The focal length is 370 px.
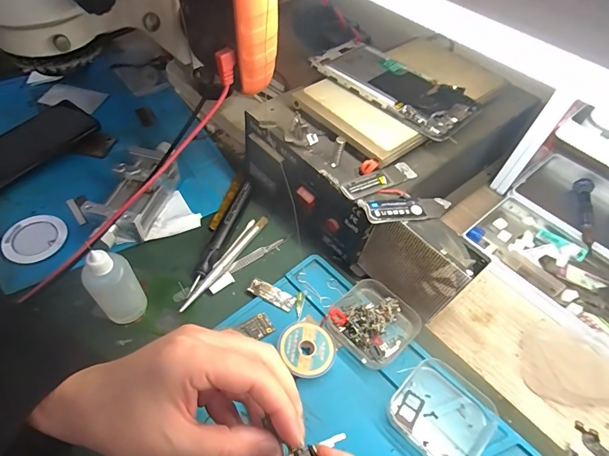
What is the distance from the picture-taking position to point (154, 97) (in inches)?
19.60

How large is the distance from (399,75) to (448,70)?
7.8 cm

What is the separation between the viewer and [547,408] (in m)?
0.306

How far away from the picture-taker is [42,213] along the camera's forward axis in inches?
14.21

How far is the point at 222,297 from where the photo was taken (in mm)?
333

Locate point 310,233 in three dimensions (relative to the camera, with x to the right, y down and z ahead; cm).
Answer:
(0.4, 0.6, 36.5)

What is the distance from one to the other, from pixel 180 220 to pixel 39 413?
0.210 meters

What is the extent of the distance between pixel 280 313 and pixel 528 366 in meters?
0.209

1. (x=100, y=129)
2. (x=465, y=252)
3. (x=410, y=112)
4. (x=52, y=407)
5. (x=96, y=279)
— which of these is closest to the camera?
(x=52, y=407)

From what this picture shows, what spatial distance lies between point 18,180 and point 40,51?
0.163 metres

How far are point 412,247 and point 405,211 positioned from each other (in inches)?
1.10

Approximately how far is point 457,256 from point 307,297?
0.126 m

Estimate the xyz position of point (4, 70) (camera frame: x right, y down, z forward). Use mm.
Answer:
(-408, -215, 481)

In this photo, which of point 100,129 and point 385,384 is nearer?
point 385,384

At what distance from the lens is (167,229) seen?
36.4cm

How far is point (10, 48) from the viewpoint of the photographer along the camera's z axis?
0.294m

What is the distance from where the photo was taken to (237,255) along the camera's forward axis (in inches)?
13.99

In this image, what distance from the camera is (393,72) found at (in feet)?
1.211

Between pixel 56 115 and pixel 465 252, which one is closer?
pixel 465 252

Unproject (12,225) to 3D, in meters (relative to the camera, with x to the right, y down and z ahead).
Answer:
(-0.291, -0.003, 0.347)

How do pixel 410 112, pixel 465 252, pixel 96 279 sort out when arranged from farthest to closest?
pixel 410 112
pixel 465 252
pixel 96 279

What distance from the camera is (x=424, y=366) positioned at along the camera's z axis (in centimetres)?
30.3
